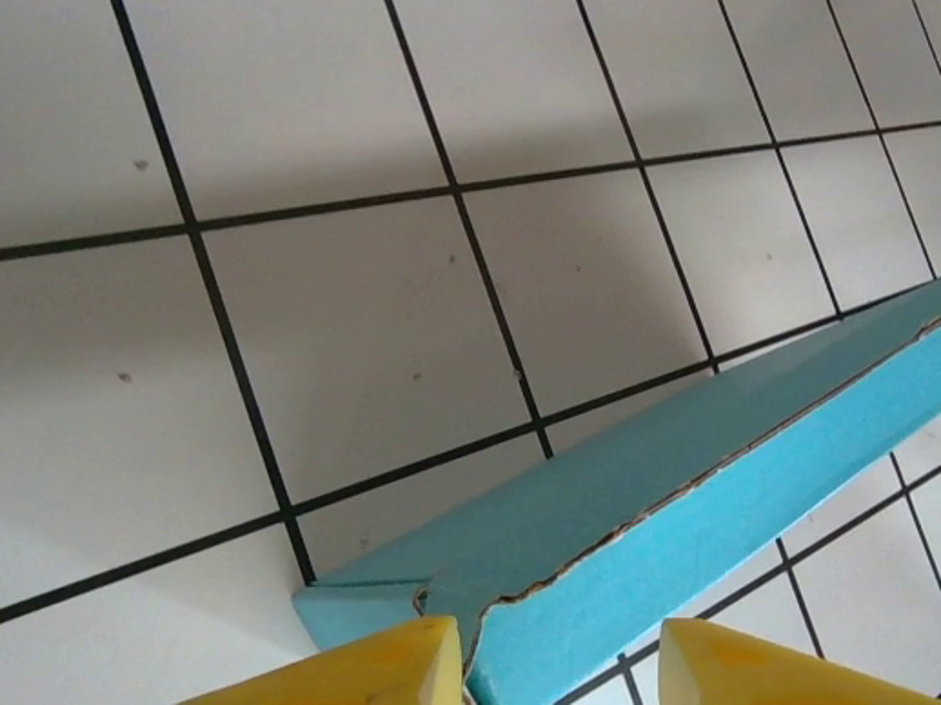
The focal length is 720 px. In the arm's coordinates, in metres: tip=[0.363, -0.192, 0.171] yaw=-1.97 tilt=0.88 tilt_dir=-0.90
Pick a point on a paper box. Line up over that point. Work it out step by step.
Paper box: pixel (564, 562)
Going straight down, the gripper lands at: (352, 624)
Gap right in the image ≈ 0.013 m
Gap up in the image ≈ 0.012 m
Image right, in the arm's axes = (cos(yaw), sin(yaw)) = (cos(-1.97), sin(-1.97)) = (-0.389, -0.921)
Image up, in the arm's axes = (-sin(yaw), cos(yaw)) = (0.921, -0.389)
Move = gap right × image right + gap up × image up = 0.013 × (-0.389, -0.921) + 0.012 × (0.921, -0.389) = (0.006, -0.017) m
Goal = tip + move = (0.363, -0.192) + (0.006, -0.017) = (0.369, -0.209) m
Length of the move = √(0.006² + (-0.017)²) = 0.018 m
Lined up before moving (within 0.02 m)? 0.018 < 0.02, so yes
